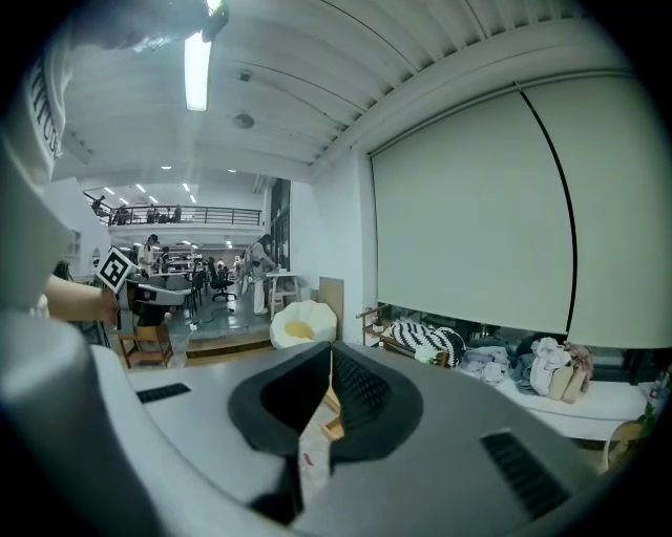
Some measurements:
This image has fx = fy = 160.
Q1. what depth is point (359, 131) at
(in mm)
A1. I'd estimate 1540 millimetres.

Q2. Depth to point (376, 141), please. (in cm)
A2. That's 160.4 centimetres.

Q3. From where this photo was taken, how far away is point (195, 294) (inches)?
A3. I'd say 112.2 inches.

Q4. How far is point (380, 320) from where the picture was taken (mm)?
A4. The camera is 1224 millimetres from point (380, 320).

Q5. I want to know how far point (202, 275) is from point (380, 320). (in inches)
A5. Roughly 144.8 inches in a straight line.

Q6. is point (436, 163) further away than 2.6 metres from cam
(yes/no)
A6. No

